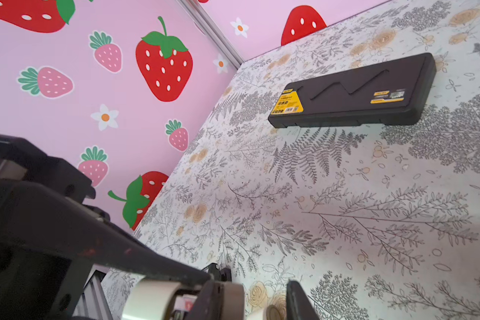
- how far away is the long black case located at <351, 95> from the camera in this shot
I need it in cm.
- 35.1 centimeters
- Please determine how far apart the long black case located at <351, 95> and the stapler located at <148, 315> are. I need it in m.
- 0.344 meters
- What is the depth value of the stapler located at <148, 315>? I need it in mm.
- 86 millimeters
